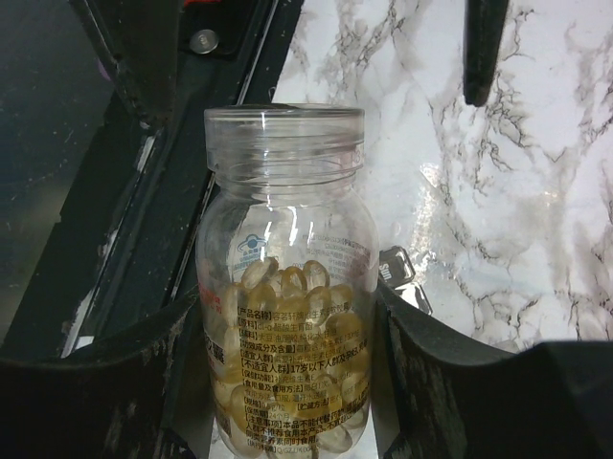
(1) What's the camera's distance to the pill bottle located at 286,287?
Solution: Approx. 0.090 metres.
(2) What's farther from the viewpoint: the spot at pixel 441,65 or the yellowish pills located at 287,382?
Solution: The spot at pixel 441,65.
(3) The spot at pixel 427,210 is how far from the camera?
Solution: Approx. 0.306 metres.
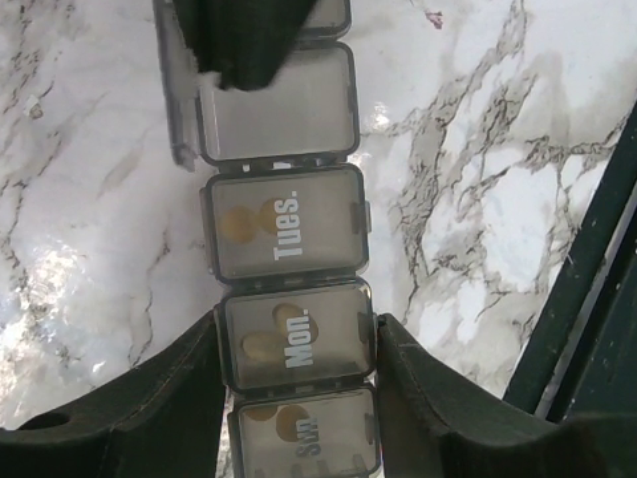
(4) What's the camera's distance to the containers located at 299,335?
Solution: Approx. 0.129 metres.
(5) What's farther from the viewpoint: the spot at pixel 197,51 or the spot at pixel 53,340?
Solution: The spot at pixel 53,340.
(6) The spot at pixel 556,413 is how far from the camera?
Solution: Approx. 0.240 metres.
